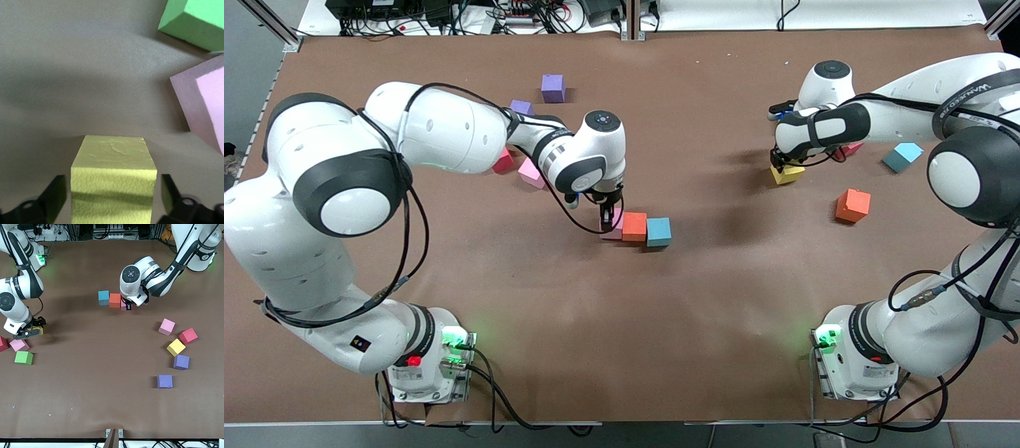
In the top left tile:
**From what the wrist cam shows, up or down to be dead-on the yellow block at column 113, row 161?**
Up from the camera's view.

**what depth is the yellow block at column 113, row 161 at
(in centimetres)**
Looks like 13.1 cm.

